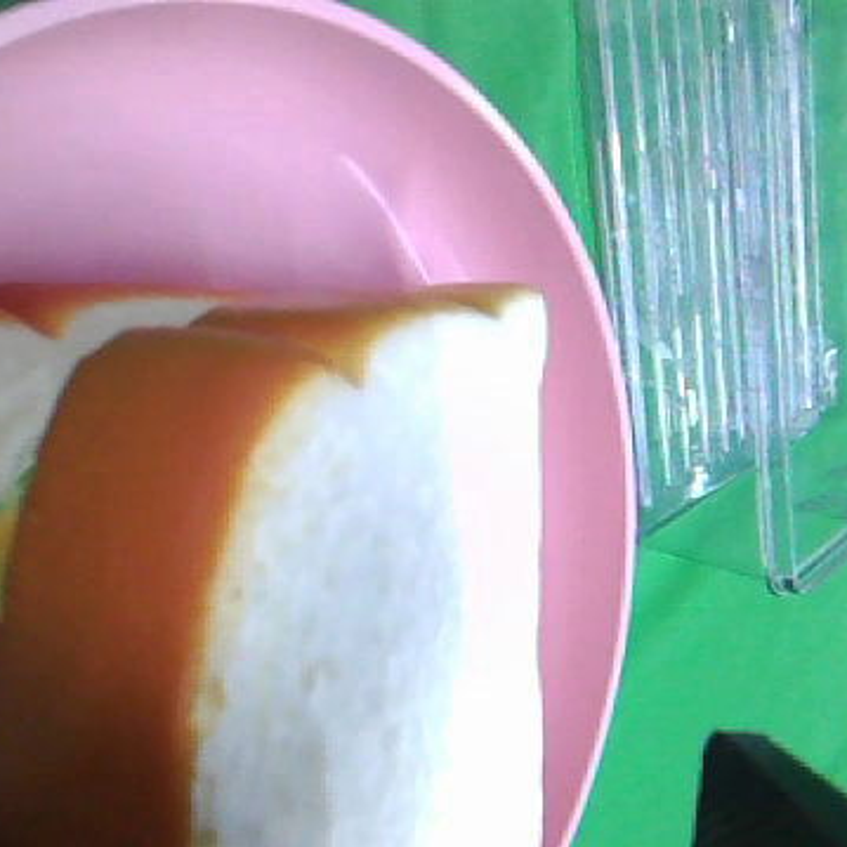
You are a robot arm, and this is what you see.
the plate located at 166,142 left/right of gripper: Left.
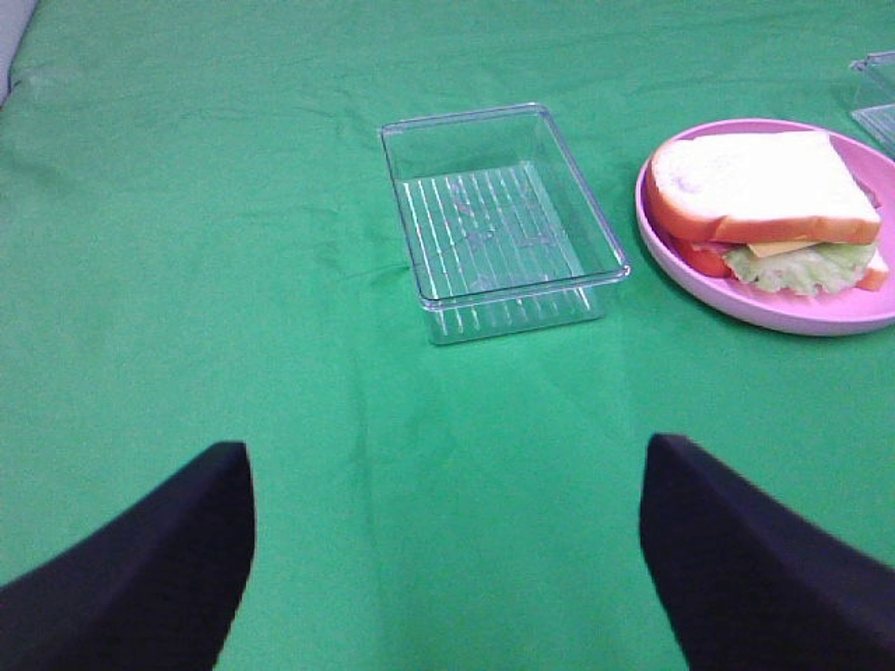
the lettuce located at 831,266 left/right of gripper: Right.
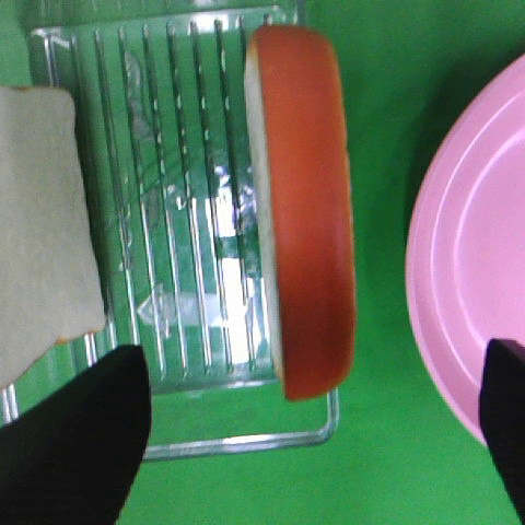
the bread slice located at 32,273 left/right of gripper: Left.
